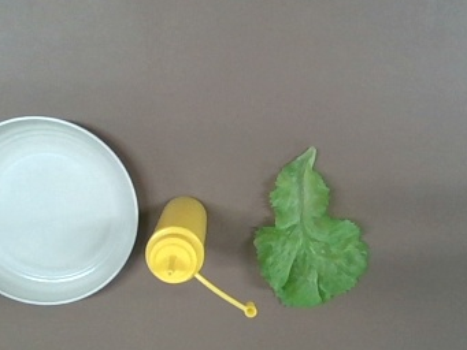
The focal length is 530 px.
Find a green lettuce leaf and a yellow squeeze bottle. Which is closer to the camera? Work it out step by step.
Green lettuce leaf: at (311, 253), depth ≈ 56.4 cm
Yellow squeeze bottle: at (174, 249), depth ≈ 41.9 cm
Depths: 41.9 < 56.4
Closer to the camera: yellow squeeze bottle
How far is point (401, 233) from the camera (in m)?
0.573
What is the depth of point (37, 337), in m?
0.589
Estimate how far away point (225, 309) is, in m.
0.586
